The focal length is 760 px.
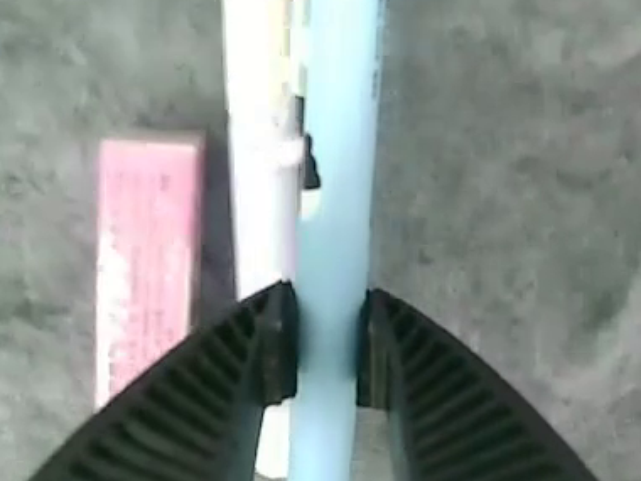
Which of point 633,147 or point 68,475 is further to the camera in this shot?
point 633,147

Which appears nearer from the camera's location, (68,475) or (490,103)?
(68,475)

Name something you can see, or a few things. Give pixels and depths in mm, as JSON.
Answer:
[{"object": "light-blue pen", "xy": [338, 37], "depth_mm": 111}]

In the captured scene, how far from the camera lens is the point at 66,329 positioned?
156mm

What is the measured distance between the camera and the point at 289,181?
14.0cm

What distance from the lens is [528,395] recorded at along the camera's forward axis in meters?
0.151

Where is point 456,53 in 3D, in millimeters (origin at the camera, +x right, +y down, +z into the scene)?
(25, -34, 135)

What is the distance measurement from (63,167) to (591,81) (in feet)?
0.326

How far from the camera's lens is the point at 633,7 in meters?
0.129

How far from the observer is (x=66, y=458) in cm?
9.1

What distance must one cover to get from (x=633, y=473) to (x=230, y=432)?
3.78 inches

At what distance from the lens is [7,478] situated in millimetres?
167

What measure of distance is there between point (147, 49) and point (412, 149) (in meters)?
0.052

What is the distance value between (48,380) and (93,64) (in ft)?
0.210

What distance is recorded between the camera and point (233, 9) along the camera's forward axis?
0.134 meters

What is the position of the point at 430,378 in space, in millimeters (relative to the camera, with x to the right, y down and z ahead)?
(16, 20, 108)

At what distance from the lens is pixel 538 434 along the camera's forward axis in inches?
3.74

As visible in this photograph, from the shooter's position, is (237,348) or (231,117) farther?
(231,117)
